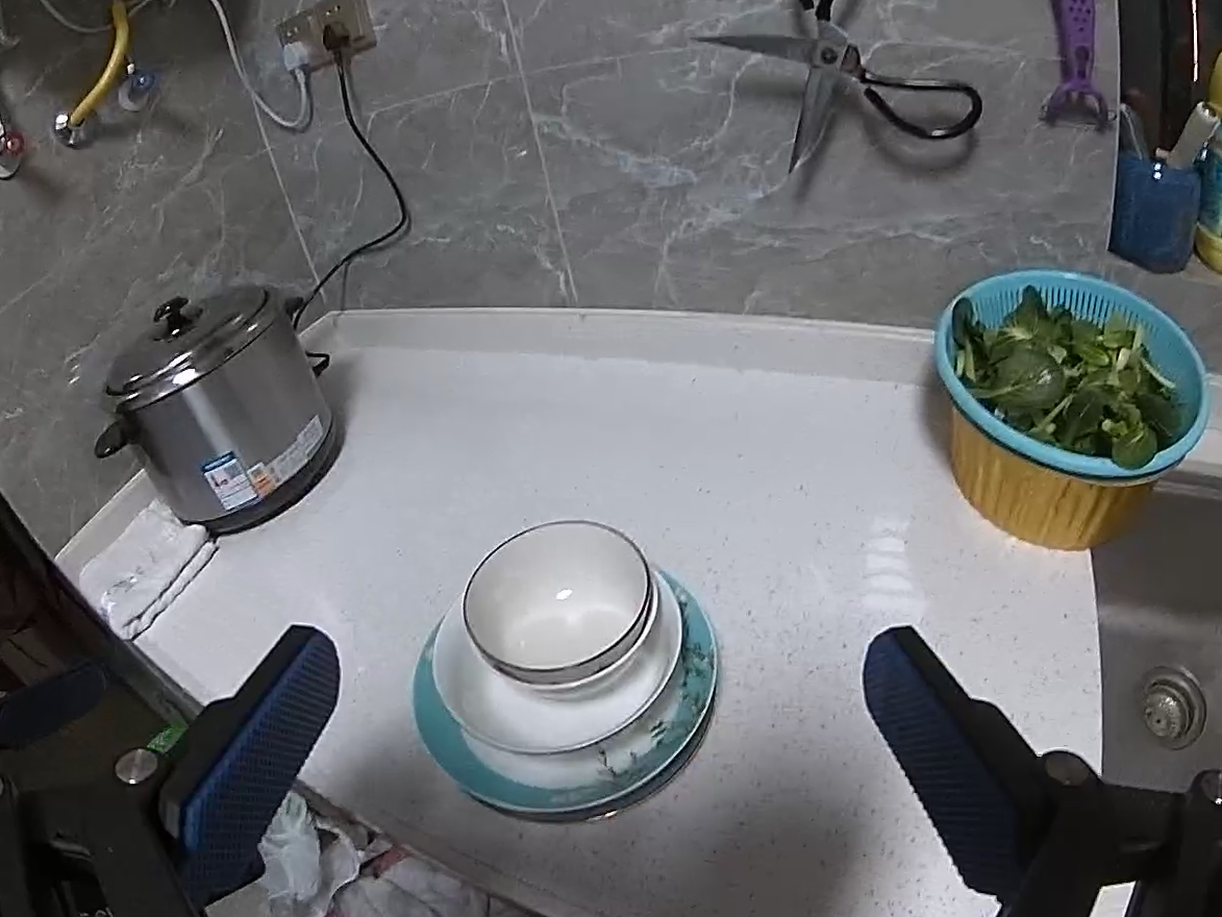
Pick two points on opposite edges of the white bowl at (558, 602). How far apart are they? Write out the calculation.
Real size ≈ 13.1 cm
Edges: (476, 649), (643, 556)
Size in pixels = √((643 − 476)² + (649 − 556)²) = 191 px
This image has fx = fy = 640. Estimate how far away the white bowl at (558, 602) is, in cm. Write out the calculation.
Depth = focal length × real size / size in pixels = 640 × 13.1 / 191 = 43.9 cm
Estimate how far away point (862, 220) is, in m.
0.613
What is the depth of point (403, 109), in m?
0.747
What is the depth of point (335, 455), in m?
0.805
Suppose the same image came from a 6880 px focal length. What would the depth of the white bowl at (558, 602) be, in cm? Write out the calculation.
Depth = focal length × real size / size in pixels = 6880 × 13.1 / 191 = 471.9 cm
